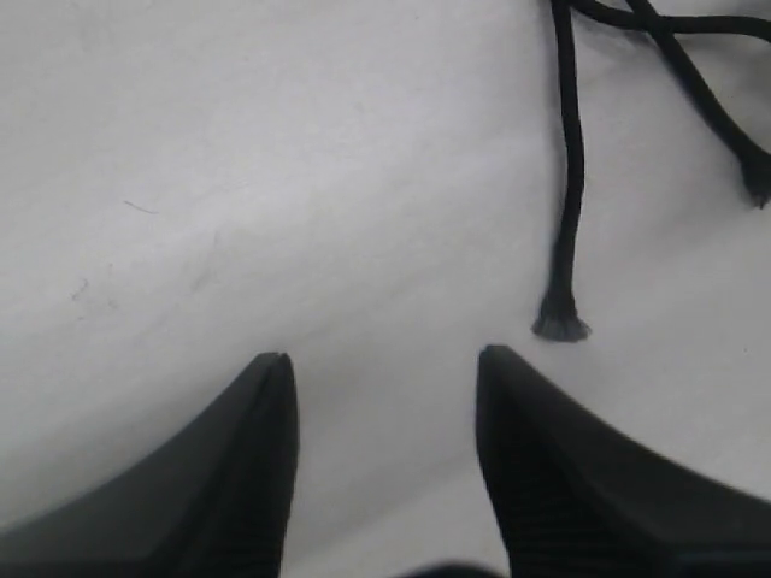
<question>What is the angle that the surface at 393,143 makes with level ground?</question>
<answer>0°</answer>
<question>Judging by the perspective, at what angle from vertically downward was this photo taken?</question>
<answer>12°</answer>
